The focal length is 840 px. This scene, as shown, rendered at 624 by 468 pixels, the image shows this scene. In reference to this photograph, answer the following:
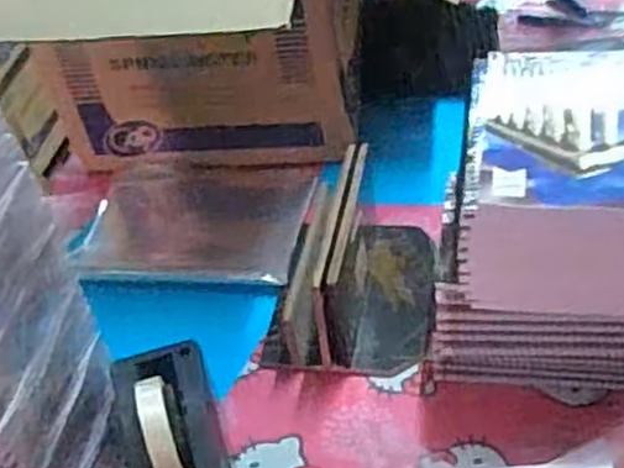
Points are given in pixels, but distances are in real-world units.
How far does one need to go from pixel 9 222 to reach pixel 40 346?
10.0 centimetres

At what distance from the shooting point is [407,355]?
0.788m

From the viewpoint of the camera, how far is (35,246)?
0.607 metres

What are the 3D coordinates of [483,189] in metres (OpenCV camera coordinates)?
(0.122, -0.032, 0.595)

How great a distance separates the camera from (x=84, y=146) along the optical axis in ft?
3.432

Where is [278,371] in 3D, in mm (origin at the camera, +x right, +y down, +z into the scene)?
(-32, 131, 797)

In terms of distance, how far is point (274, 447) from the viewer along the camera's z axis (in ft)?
2.406

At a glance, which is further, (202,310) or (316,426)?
(202,310)

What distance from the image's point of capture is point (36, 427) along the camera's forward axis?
2.039ft

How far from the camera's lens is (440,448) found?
0.707 m

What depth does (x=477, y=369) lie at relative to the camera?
74.6 centimetres

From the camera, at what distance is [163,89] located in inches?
38.92

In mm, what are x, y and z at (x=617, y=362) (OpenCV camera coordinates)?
(256, 108, 690)

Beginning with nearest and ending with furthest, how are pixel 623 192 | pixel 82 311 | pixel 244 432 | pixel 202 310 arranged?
pixel 623 192 < pixel 82 311 < pixel 244 432 < pixel 202 310

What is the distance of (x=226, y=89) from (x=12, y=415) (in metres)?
0.498

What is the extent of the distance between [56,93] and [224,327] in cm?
35.8

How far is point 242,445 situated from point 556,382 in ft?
0.934

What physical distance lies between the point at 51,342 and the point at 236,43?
0.430m

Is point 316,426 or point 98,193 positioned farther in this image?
point 98,193

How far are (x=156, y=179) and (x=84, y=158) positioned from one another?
91 mm

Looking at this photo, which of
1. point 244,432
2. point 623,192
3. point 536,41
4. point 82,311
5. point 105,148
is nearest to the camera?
point 623,192

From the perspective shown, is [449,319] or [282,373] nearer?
[449,319]

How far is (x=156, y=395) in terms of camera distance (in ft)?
2.090
